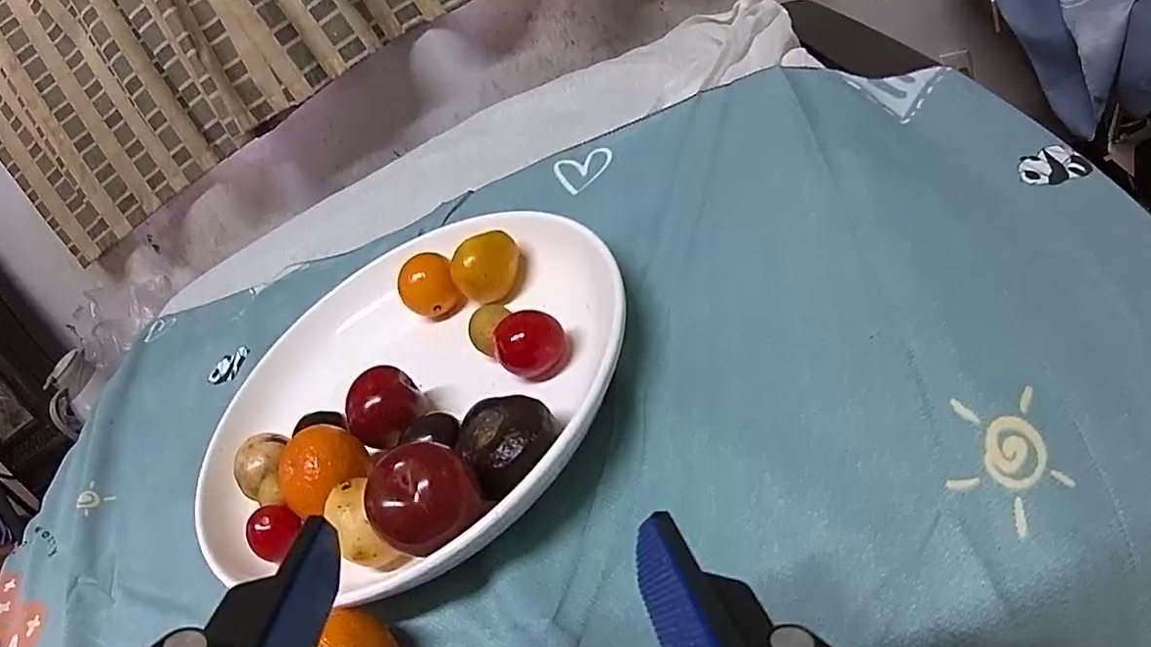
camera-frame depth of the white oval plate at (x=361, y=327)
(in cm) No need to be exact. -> ~39 centimetres
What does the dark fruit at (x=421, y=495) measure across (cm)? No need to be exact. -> ~4 centimetres
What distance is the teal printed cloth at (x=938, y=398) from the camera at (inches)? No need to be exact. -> ~6 inches
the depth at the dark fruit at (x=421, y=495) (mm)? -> ~200 millimetres
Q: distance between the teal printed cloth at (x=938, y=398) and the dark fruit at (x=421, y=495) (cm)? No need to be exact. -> ~17 centimetres
